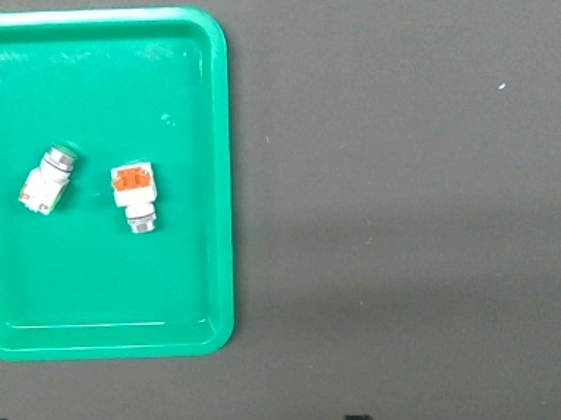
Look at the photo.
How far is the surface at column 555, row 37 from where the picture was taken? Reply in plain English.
From the viewpoint of this photo, the surface at column 555, row 37 is 56.6 centimetres away.
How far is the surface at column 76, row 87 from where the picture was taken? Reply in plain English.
The depth of the surface at column 76, row 87 is 51.9 centimetres.
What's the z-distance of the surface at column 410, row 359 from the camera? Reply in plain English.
Looking through the camera, the surface at column 410, row 359 is about 62.5 centimetres away.
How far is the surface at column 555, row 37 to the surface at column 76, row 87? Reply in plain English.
The distance from the surface at column 555, row 37 to the surface at column 76, row 87 is 44.9 centimetres.
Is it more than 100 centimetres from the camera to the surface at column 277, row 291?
no
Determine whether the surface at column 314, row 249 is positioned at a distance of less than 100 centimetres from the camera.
yes
